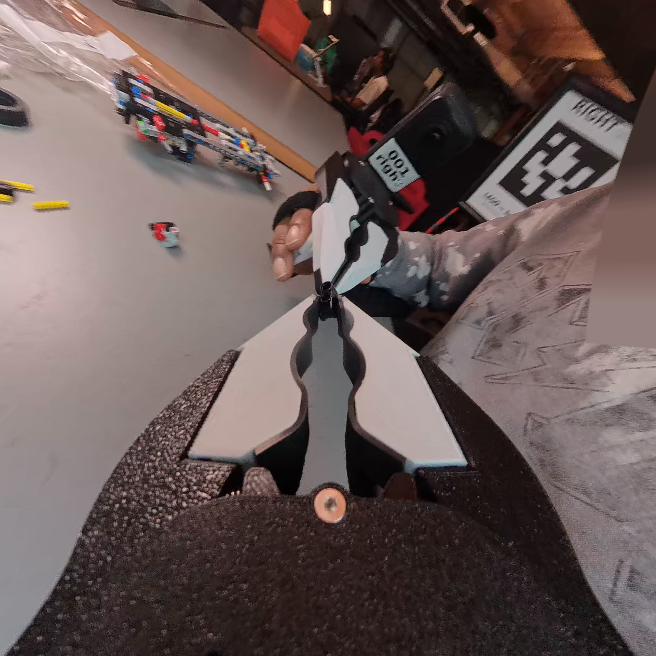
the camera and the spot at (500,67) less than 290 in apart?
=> yes
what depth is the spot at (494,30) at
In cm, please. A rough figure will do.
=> 276 cm
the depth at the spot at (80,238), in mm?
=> 229 mm
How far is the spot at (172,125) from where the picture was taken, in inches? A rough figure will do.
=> 13 in
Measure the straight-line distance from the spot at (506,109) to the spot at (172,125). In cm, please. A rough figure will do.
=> 664 cm
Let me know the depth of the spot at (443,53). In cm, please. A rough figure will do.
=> 449 cm
